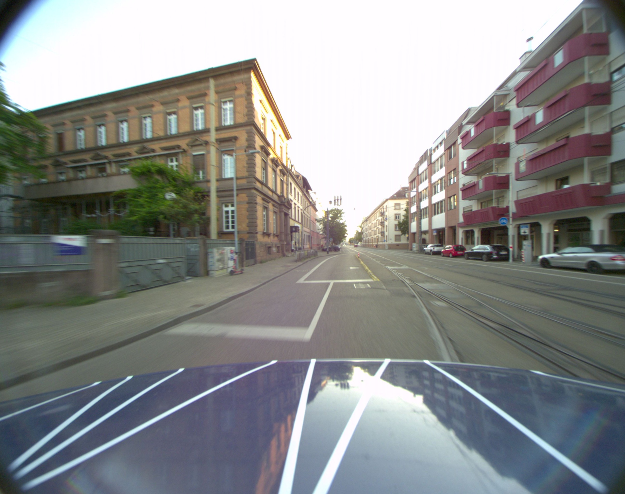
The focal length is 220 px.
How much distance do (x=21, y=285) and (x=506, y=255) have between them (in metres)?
25.9

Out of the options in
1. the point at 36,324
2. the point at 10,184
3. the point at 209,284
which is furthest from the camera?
the point at 10,184

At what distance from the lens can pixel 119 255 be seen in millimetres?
6561

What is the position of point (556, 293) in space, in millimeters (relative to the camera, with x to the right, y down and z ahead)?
(7819, 1423, 7058)

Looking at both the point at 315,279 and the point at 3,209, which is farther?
the point at 3,209

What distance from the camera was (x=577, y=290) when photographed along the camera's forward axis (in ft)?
24.2

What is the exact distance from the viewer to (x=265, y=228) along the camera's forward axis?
20.4m

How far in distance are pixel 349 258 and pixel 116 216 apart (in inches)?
918

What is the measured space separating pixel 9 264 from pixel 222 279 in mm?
6310

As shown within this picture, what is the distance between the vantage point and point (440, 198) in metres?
33.0

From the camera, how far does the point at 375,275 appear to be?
12.1 meters

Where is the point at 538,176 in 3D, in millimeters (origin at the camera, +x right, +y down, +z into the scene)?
(16482, -5318, 16066)

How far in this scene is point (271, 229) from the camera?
21.5 metres

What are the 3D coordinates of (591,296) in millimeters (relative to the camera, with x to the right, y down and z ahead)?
(8444, 1421, 6678)

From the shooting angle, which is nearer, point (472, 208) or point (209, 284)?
point (209, 284)

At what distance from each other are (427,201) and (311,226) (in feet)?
89.2

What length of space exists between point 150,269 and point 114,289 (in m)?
1.44

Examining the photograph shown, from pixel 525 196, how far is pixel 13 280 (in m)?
27.8

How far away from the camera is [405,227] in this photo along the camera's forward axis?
58766 mm

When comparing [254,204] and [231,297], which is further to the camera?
[254,204]

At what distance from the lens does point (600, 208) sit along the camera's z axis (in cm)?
1253

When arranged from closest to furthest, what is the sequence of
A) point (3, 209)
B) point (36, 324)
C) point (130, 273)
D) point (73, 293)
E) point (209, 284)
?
point (36, 324)
point (73, 293)
point (130, 273)
point (209, 284)
point (3, 209)

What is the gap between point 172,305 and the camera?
6.44 meters
